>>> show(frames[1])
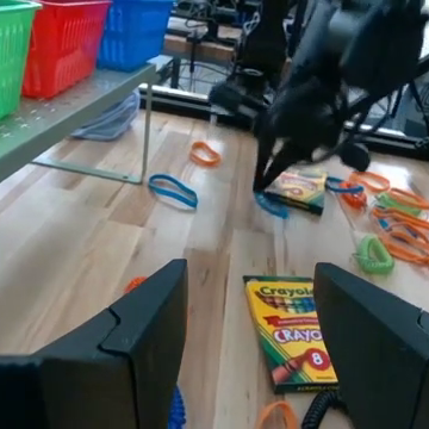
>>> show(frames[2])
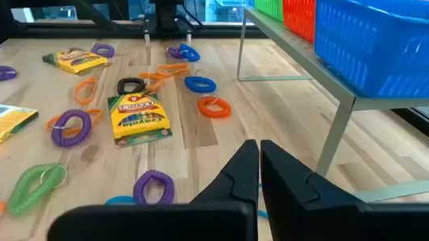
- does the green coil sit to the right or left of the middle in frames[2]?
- left
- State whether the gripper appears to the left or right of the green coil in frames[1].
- left
